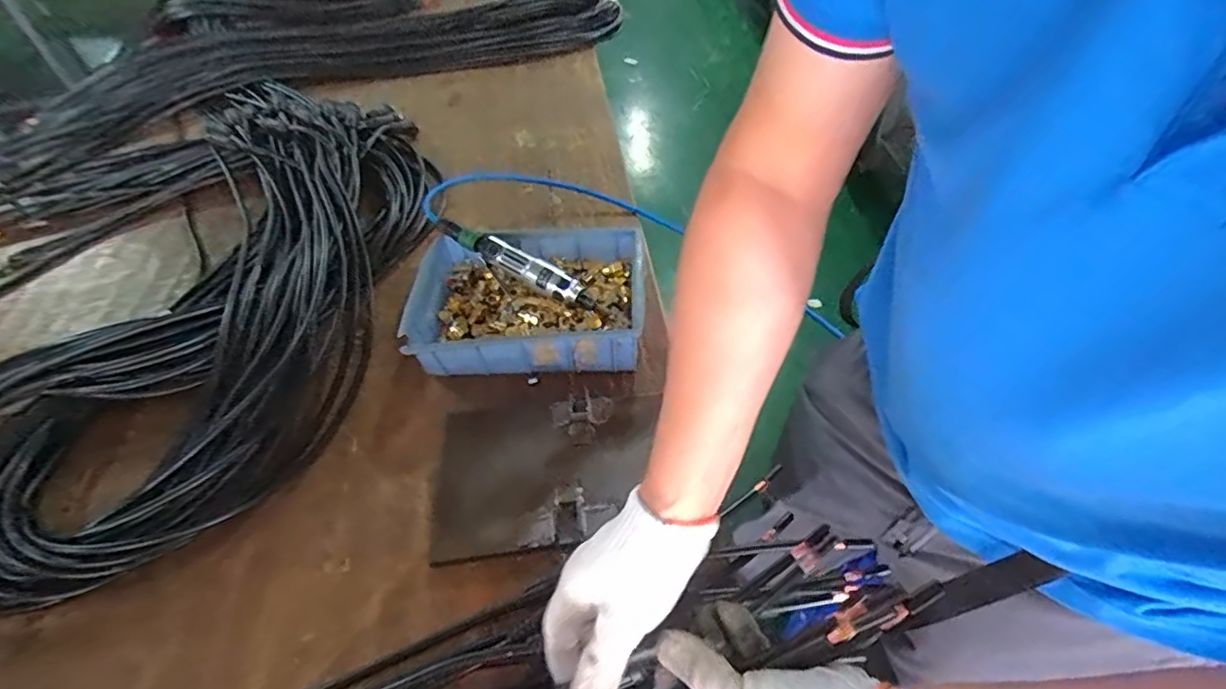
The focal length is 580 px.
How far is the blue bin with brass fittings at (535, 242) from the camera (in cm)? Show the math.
Endpoints: (403, 307), (645, 299)
Real span ≈ 32.4 cm
Span in pixels = √((645 - 403)² + (307 - 299)²) = 242 px
Distance = focal length · real span / span in pixels = 580 · 32.4 / 242 = 77.7 cm
